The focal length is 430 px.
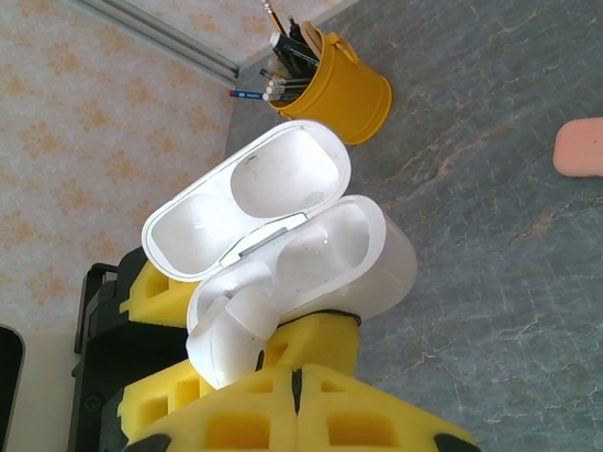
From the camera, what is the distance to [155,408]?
11.1 centimetres

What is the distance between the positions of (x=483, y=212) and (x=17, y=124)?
0.661m

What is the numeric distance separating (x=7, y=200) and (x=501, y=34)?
68.0 cm

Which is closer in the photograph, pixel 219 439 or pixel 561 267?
pixel 219 439

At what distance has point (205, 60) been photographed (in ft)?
2.731

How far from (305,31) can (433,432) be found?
0.448 m

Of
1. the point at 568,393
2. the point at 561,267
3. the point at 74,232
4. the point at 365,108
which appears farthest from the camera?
the point at 74,232

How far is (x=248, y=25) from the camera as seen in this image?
29.46 inches

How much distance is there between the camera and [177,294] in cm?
12.3

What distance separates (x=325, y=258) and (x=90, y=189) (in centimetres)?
70.2

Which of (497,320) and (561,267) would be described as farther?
(497,320)

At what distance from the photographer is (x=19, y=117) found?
64.1 cm

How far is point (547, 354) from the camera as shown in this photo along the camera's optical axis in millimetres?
321

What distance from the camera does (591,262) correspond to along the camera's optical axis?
313 millimetres

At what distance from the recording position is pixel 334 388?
0.079m

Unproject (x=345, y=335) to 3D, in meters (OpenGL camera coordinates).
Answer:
(0.010, -0.026, -0.102)

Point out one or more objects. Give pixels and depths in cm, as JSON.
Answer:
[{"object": "pink case", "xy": [602, 145], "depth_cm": 30.8}]

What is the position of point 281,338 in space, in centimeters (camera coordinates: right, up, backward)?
(-0.4, -2.6, -9.8)
